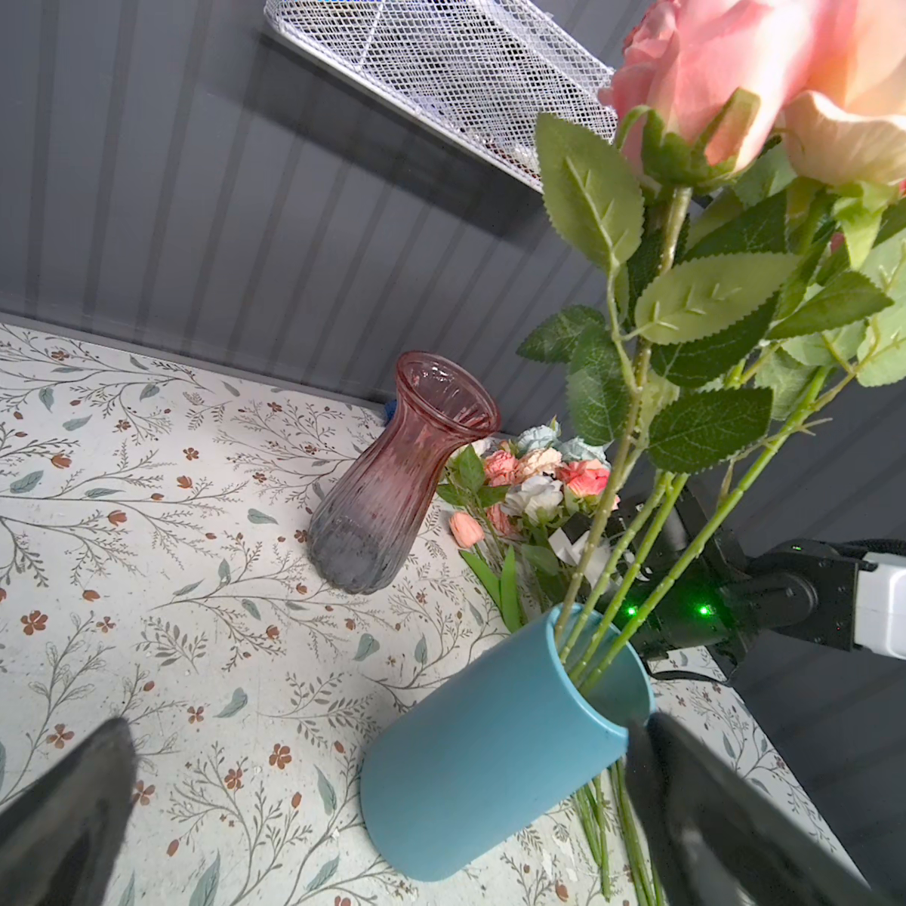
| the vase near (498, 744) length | 21.8 centimeters |
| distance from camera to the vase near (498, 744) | 28.0 centimeters |
